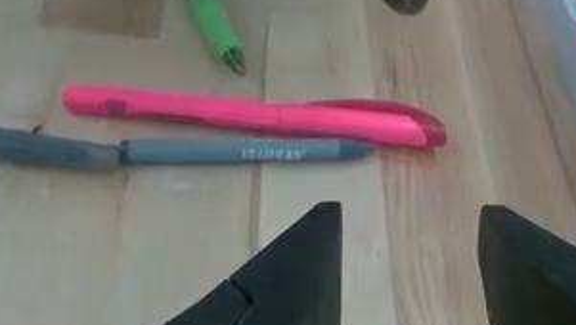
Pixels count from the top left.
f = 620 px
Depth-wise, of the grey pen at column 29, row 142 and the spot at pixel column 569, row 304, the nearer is the spot at pixel column 569, row 304.
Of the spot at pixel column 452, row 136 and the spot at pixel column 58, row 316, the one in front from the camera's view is the spot at pixel column 58, row 316.
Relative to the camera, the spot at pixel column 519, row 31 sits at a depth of 283 mm.
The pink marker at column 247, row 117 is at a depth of 226 mm.
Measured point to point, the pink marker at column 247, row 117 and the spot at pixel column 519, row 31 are 144 mm apart.
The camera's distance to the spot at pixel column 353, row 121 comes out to 229 mm.
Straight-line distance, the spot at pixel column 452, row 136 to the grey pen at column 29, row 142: 151 mm.
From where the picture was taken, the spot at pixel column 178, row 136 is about 226 mm away.
